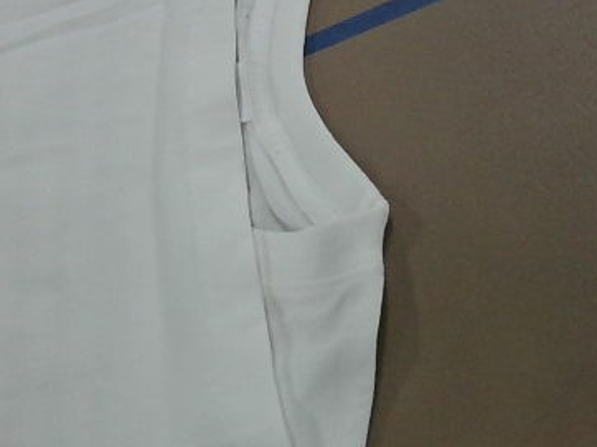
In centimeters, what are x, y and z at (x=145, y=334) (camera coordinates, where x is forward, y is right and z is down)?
(31.4, -6.1, 4.4)

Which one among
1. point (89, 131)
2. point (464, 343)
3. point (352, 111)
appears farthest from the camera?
point (89, 131)

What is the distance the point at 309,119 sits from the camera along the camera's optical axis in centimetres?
31.6

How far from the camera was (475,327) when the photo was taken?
0.254 metres

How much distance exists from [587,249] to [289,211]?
0.115 m

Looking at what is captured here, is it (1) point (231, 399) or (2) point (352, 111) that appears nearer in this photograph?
(1) point (231, 399)

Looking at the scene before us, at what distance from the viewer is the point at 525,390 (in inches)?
9.43

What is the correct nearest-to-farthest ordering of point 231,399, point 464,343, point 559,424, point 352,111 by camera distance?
point 559,424 < point 464,343 < point 231,399 < point 352,111

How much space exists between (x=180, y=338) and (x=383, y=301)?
0.083m

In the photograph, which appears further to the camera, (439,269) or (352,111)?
(352,111)

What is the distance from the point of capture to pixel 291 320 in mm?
282

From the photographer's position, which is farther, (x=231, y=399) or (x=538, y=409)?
(x=231, y=399)

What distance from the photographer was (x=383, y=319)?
271 millimetres

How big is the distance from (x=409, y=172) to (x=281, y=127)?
64 millimetres

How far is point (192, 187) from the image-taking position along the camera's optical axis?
12.80 inches

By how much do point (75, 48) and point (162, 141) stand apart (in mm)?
94

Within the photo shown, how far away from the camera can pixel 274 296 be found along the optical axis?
28.9cm

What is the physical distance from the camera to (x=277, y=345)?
0.281 m

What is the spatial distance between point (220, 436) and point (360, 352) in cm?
6.1

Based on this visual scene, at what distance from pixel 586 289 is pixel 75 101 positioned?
10.27 inches

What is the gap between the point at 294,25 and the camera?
1.107 feet

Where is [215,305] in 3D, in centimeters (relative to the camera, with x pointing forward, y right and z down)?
(29.8, -3.2, 3.2)

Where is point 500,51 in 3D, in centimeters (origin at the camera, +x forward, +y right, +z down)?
(28.4, 7.7, -6.6)
